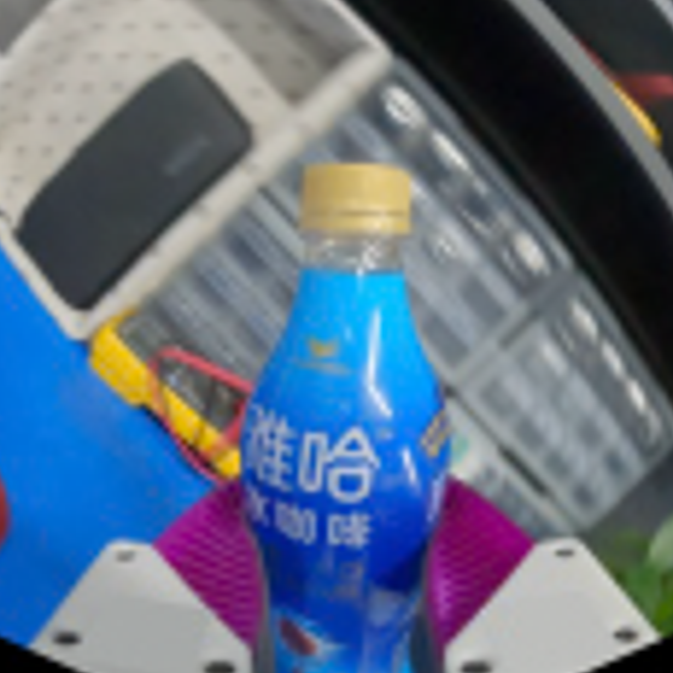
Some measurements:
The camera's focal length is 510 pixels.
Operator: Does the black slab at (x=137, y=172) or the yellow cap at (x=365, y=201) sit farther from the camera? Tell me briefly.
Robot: The black slab, by depth.
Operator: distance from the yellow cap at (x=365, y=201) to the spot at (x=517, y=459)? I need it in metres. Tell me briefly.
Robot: Just about 0.501 m.
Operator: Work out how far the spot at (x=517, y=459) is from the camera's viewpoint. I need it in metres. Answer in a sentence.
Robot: I'd estimate 0.534 m.
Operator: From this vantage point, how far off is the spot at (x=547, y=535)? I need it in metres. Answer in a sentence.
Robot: I'd estimate 0.564 m.
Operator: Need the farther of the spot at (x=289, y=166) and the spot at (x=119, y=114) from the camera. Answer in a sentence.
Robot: The spot at (x=289, y=166) sits farther back.
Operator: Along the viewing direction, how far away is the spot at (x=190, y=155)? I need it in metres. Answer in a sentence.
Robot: That's 0.365 m.
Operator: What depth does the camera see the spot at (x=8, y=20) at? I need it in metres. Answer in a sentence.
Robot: The spot at (x=8, y=20) sits about 0.360 m away.
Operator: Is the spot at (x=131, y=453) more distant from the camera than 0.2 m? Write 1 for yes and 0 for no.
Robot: 1
